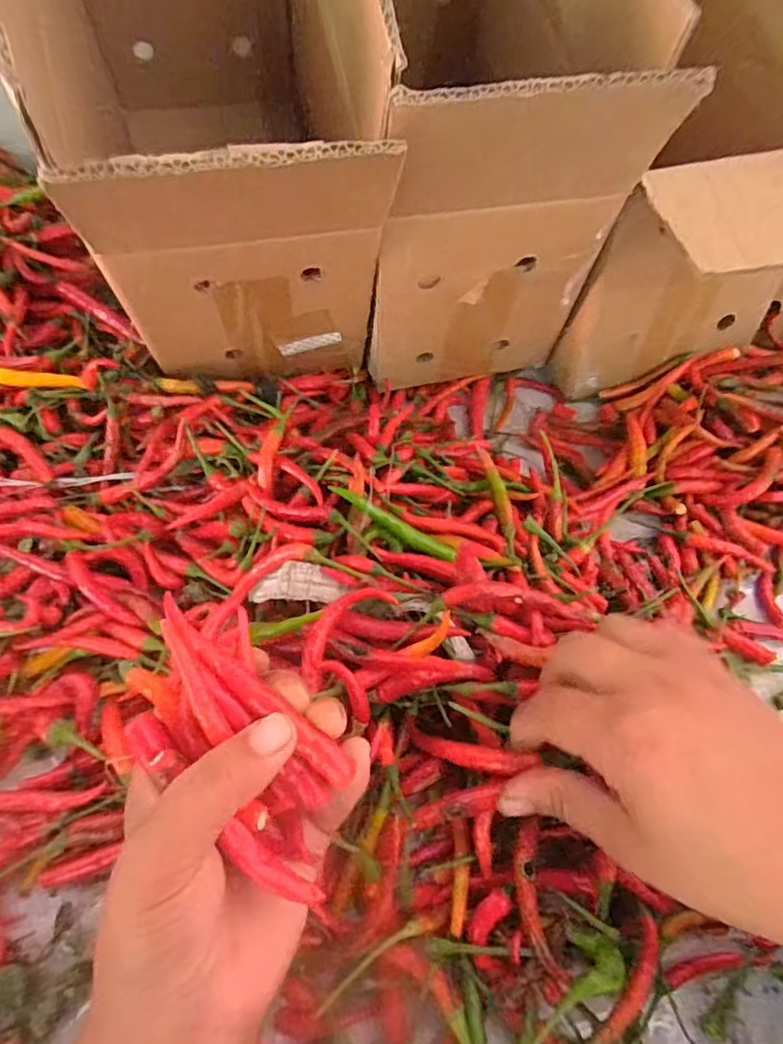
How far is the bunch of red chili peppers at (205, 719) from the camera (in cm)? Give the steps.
Edge pixels: (168, 596), (316, 907)
Real size ≈ 12.4 cm
Apparent size = √((316 − 168)² + (907 − 596)²) = 344 px
Focal length ≈ 570 px
Distance = focal length × real size / apparent size = 570 × 12.4 / 344 = 20.5 cm
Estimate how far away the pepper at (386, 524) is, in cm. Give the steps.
Edge pixels: (332, 491), (454, 560)
Real size ≈ 7.7 cm
Apparent size = √((454 − 332)² + (560 − 491)²) = 140 px
Distance = focal length × real size / apparent size = 570 × 7.7 / 140 = 31.4 cm
